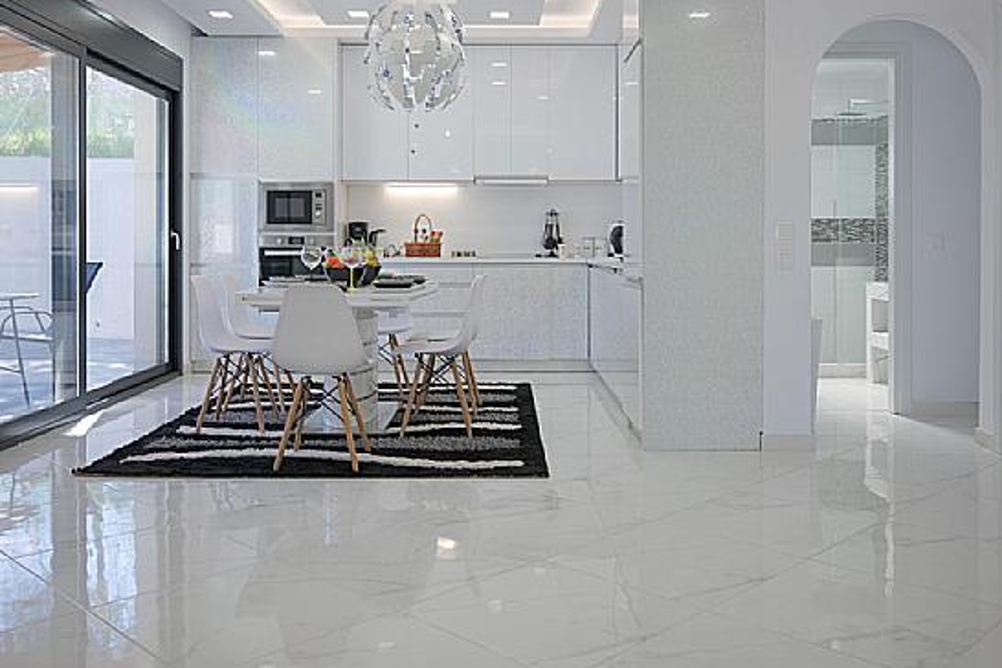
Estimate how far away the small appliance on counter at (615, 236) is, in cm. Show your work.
Edge pixels: (616, 221), (616, 257)
Real span ≈ 30.1 cm
Span in the image = 257 - 221 = 36 px
Focal length ≈ 1140 px
Distance = focal length * real span / span in the image = 1140 * 30.1 / 36 = 953.2 cm
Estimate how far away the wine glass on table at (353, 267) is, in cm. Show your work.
Edge pixels: (351, 244), (358, 287)
Real span ≈ 22.8 cm
Span in the image = sqrt((358 - 351)^2 + (287 - 244)^2) = 44 px
Distance = focal length * real span / span in the image = 1140 * 22.8 / 44 = 590.7 cm
